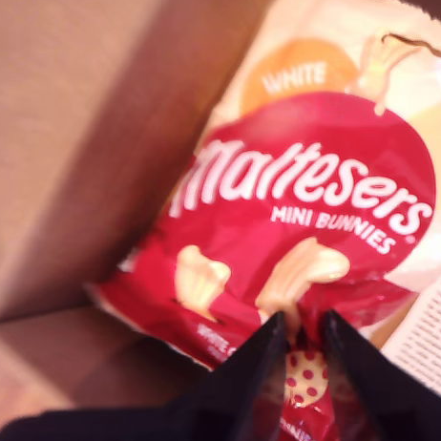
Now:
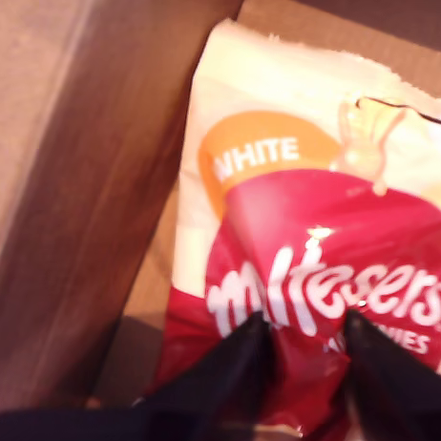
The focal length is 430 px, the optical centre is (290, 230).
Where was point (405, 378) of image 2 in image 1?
on the gripper
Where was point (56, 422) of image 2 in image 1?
on the gripper
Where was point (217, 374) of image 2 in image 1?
on the gripper
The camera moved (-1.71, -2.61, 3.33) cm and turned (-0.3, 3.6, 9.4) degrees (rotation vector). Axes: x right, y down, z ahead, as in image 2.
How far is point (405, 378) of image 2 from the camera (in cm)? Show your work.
In image 1: it moves with the camera, so can't triangulate
Depth by eye ≈ 8.9 cm
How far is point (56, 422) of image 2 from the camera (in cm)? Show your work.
In image 1: it moves with the camera, so can't triangulate
Depth by eye ≈ 5.6 cm
